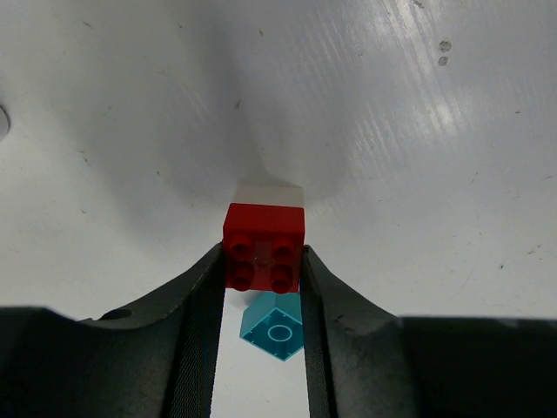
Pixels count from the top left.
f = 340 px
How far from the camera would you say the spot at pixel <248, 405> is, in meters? 0.257
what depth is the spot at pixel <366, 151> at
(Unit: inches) 6.0
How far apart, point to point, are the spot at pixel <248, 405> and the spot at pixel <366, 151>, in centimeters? 21.3
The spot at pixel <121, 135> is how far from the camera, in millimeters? 152
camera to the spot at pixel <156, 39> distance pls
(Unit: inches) 5.2
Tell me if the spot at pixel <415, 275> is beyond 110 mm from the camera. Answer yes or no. yes
